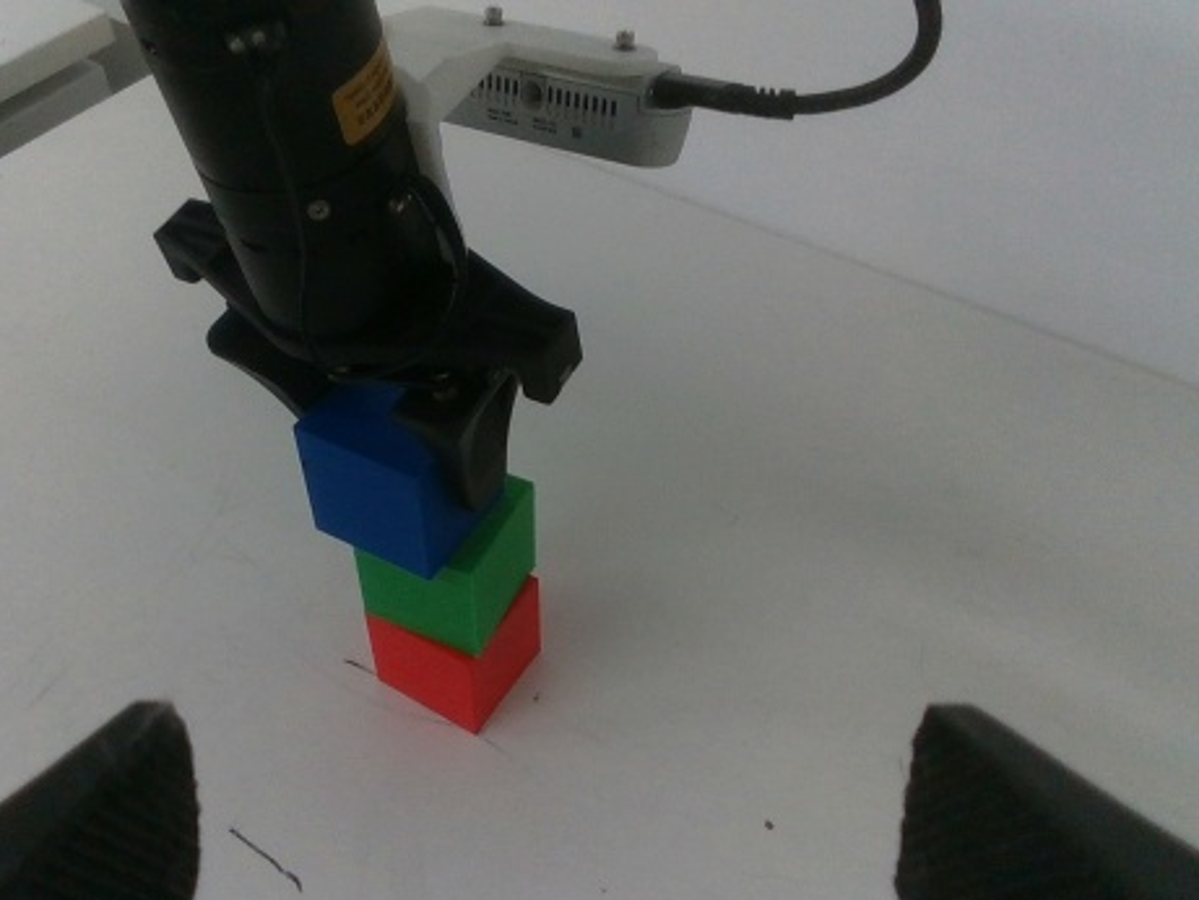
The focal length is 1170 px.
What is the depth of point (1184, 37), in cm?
51.3
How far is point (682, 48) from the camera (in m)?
0.657
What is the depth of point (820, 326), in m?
0.639
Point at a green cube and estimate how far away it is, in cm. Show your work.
Position in the image: (448, 607)
Edge pixels: (388, 618), (534, 544)
Size in the image = √((534 − 388)² + (618 − 544)²) = 164 px
Actual size ≈ 6.3 cm
Depth = focal length × actual size / size in the image = 1170 × 6.3 / 164 = 44.9 cm
